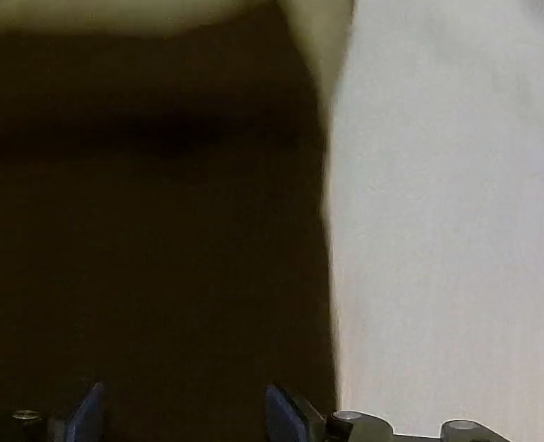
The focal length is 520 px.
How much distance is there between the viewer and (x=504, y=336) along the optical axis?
0.180 m

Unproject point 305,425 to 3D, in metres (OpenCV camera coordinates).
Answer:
(0.007, 0.039, 0.096)

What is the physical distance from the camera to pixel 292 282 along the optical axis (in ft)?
0.605

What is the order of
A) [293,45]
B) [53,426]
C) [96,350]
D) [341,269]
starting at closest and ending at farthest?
[53,426], [96,350], [341,269], [293,45]

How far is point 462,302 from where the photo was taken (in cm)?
18.7

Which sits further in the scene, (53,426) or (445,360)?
(445,360)

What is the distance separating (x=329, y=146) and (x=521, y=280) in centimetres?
9.9

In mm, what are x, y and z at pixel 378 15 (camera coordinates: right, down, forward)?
(69, -125, 301)

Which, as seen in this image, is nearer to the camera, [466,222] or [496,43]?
[466,222]

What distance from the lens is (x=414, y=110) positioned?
0.250 m

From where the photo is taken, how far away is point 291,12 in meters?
0.286

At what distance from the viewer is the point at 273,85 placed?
9.53 inches

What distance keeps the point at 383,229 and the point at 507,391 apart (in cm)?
7.8

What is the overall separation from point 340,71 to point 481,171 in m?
0.086

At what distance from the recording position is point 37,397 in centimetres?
13.8

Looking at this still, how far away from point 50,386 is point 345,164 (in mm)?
146

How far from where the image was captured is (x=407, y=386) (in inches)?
6.54
